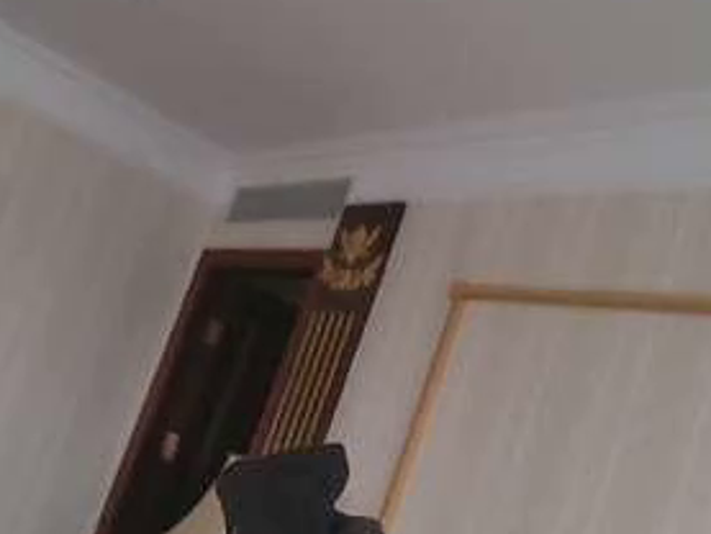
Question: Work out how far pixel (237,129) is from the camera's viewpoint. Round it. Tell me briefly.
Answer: Close to 3.8 m.

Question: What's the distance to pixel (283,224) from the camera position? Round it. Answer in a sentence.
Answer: Its depth is about 3.7 m.

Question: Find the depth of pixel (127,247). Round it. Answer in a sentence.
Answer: That's 3.9 m.

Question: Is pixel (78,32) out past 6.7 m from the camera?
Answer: no

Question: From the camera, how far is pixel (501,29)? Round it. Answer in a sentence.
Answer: I'd estimate 2.6 m.

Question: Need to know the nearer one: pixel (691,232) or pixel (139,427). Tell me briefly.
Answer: Pixel (691,232), I think.

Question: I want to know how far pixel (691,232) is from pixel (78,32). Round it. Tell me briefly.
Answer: Around 2.1 m, point to point.

